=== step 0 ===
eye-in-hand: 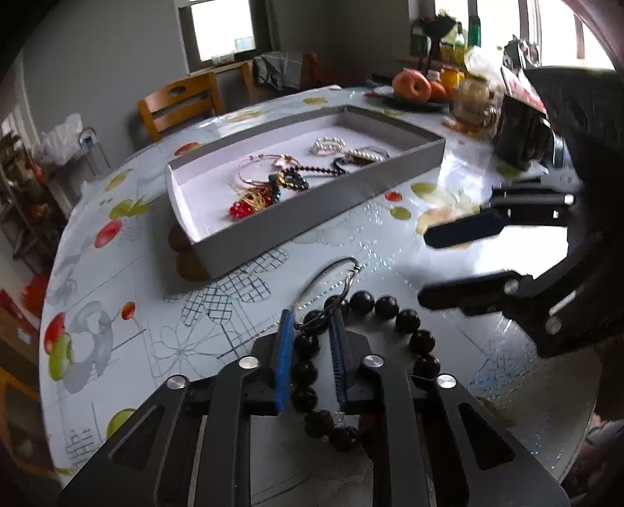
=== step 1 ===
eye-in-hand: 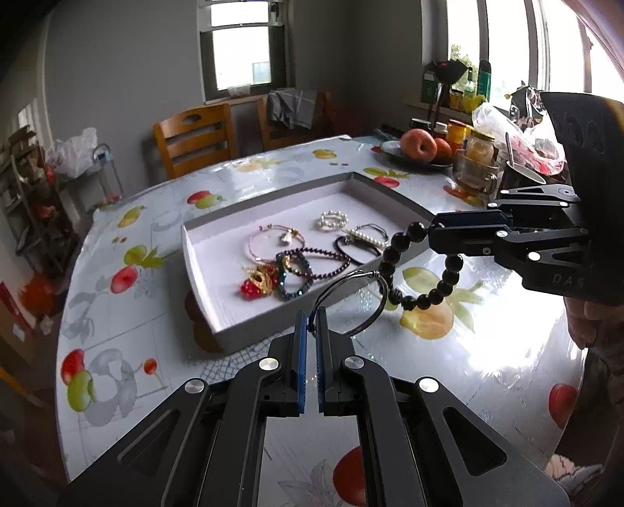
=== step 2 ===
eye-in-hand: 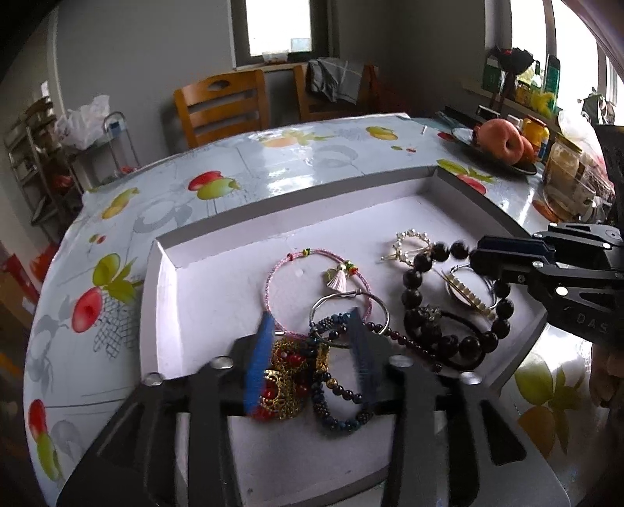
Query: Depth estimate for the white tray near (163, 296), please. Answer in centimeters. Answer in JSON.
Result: {"estimate_cm": 14.2}
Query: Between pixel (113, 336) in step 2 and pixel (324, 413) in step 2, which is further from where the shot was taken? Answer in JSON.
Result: {"estimate": "pixel (113, 336) in step 2"}
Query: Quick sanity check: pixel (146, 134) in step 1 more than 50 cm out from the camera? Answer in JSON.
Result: {"estimate": true}
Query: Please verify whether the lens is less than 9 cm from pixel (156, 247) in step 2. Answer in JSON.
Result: {"estimate": false}
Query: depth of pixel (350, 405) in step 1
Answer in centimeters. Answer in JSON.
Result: {"estimate_cm": 6.6}
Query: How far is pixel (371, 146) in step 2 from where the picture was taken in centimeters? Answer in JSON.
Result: {"estimate_cm": 35.8}
